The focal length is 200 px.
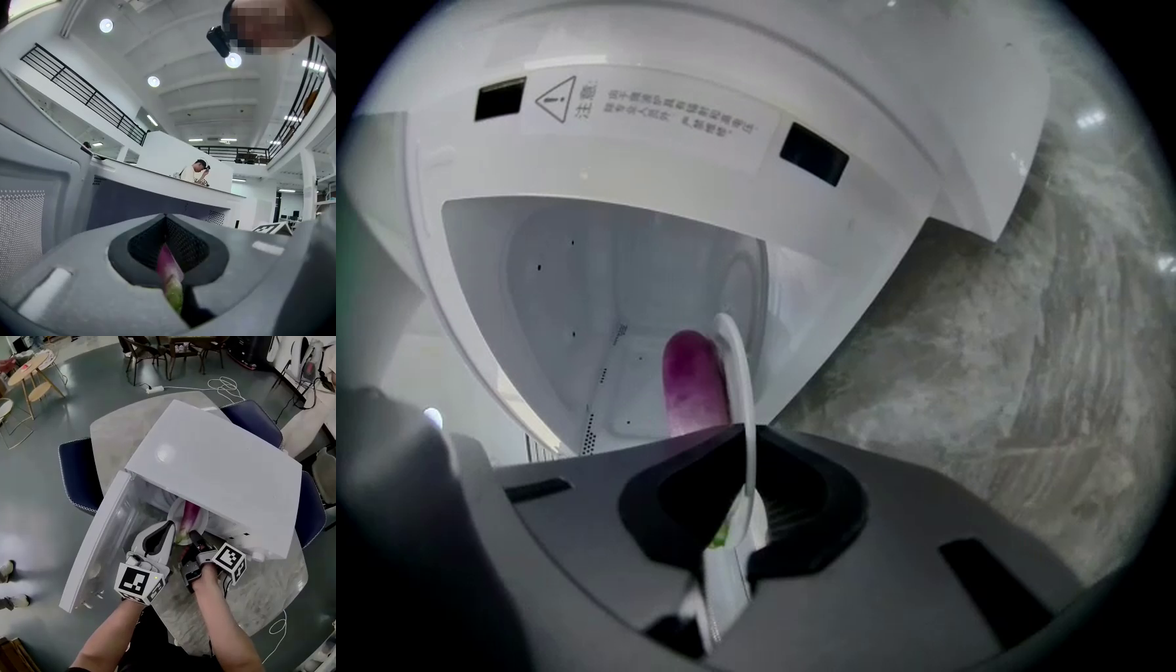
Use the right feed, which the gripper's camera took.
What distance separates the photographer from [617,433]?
21.8 cm

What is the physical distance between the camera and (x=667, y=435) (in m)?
0.25

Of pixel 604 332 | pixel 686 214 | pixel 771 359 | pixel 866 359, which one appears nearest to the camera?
pixel 686 214

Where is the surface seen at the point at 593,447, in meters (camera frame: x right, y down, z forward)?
(-0.204, 0.144, 0.189)

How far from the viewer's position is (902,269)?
0.10 meters

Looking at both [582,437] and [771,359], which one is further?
[582,437]

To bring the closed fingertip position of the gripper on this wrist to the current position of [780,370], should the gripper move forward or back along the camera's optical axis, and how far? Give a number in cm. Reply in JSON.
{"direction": "forward", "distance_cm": 3.3}

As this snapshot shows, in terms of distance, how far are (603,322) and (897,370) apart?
37.9 centimetres

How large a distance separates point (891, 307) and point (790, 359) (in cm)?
7.1

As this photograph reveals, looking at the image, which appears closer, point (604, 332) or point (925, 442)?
point (925, 442)

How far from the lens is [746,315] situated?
0.18m

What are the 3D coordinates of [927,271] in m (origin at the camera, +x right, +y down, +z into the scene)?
(0.090, -0.033, 0.083)

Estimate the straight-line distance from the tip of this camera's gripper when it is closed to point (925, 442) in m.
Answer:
0.10

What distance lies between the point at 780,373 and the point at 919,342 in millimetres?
90

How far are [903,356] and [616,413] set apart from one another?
1.081 ft

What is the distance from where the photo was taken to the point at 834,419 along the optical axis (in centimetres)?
13.4

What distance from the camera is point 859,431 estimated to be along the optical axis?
0.11 meters

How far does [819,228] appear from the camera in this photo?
0.219 ft

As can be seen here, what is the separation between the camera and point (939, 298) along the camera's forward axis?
7.8 centimetres

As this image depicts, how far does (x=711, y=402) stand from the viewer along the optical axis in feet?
0.43

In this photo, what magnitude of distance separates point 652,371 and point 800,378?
27.4 centimetres

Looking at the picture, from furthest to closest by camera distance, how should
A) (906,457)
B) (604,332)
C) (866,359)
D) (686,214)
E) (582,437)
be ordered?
1. (604,332)
2. (582,437)
3. (866,359)
4. (906,457)
5. (686,214)

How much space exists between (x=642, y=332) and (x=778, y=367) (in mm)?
301

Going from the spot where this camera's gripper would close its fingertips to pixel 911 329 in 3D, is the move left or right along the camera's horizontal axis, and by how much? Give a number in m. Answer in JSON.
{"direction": "right", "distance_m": 0.091}

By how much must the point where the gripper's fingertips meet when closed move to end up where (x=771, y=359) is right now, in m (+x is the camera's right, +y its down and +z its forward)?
(0.019, -0.035, 0.032)

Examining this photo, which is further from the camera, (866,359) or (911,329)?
(866,359)

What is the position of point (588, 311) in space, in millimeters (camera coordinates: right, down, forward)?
(-248, -32, 244)
